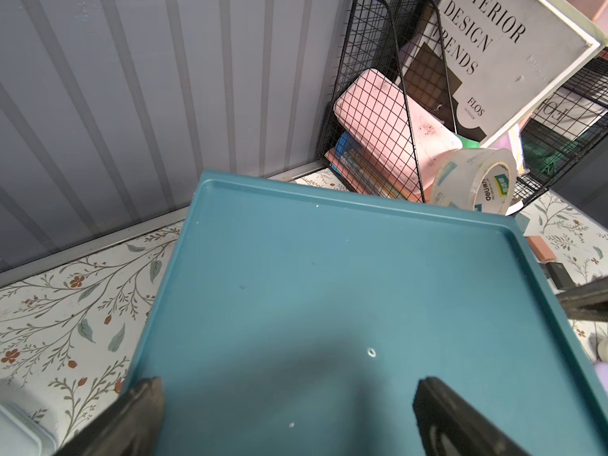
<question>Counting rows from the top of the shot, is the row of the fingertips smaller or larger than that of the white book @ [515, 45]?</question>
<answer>Larger.</answer>
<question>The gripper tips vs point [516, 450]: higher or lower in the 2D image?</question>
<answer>Higher.</answer>
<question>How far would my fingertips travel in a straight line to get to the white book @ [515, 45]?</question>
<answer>407 mm.</answer>
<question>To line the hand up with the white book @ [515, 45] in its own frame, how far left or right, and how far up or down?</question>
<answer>254 mm to the right and 133 mm up.</answer>
